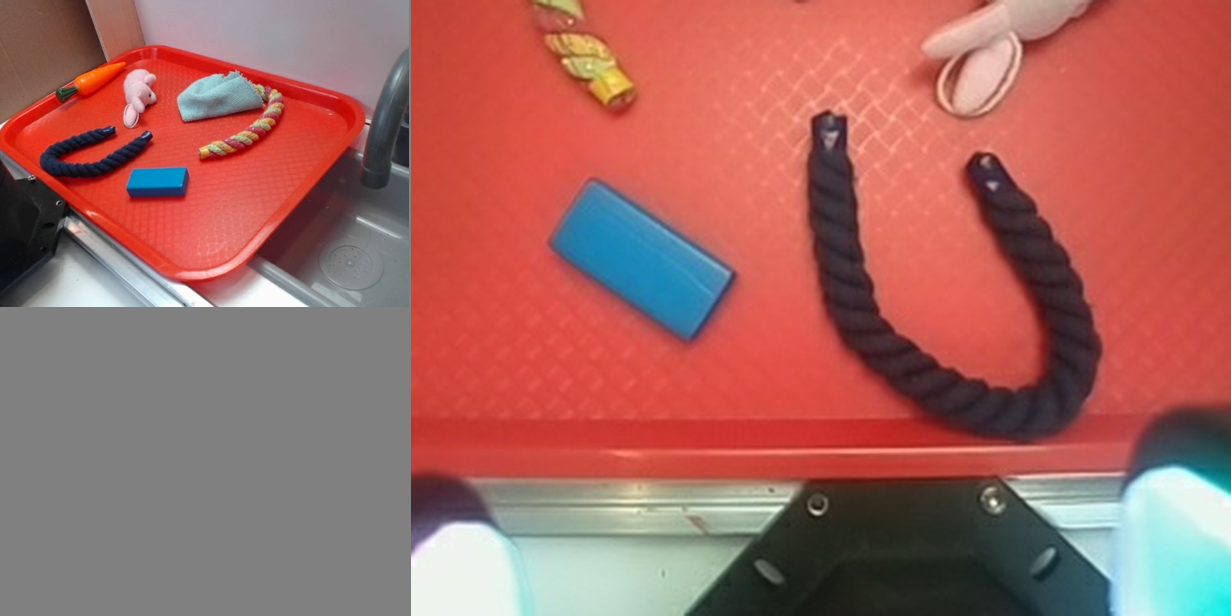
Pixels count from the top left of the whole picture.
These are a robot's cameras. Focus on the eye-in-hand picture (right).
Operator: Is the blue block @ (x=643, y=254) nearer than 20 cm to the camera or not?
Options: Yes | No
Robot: No
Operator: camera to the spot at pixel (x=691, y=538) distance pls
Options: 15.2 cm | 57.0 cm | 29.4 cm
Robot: 29.4 cm
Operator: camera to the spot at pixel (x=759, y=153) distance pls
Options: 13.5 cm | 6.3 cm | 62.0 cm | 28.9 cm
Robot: 28.9 cm
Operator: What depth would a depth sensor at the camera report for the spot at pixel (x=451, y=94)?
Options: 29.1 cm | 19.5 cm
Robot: 29.1 cm
